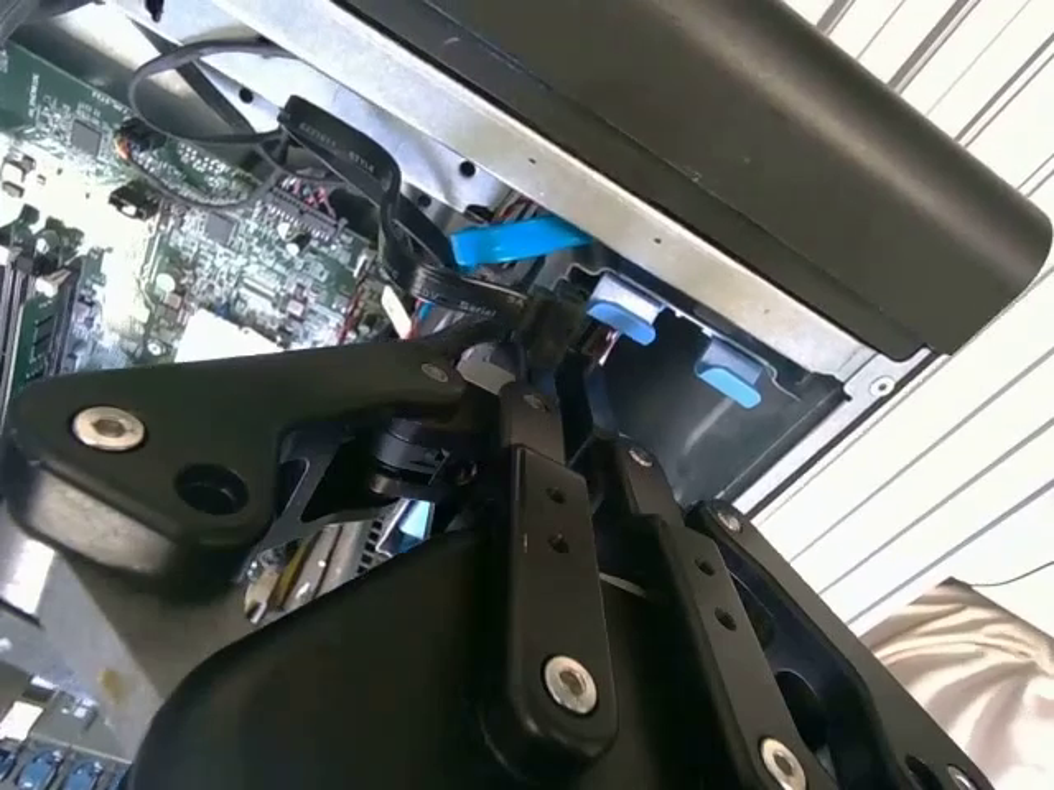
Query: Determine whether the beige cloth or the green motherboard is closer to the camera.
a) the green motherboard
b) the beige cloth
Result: a
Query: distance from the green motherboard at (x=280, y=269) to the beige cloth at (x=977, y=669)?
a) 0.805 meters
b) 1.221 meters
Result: a
